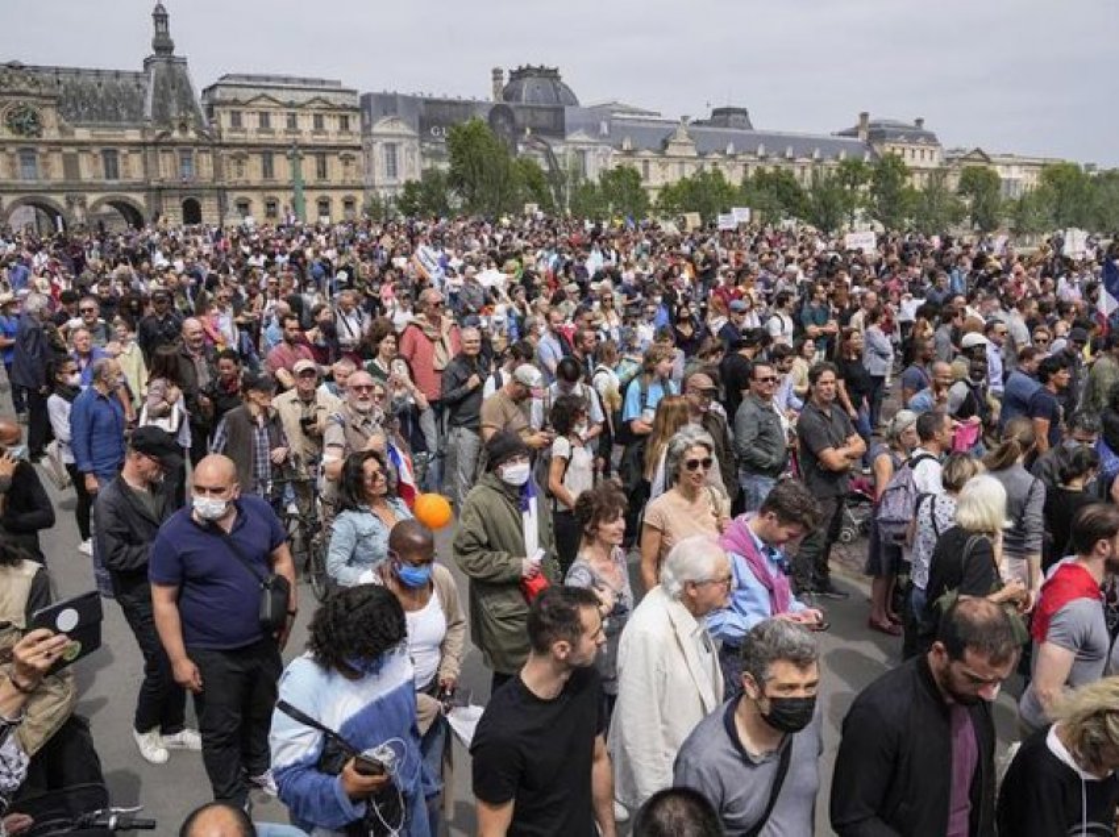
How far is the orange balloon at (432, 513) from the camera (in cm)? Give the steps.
Opposite edges: (412, 511), (453, 511)
Actual size ~ 21.6 cm
Size in the image = 453 - 412 = 41 px
Focal length ~ 910 px
Distance = focal length * actual size / size in the image = 910 * 21.6 / 41 = 479.4 cm
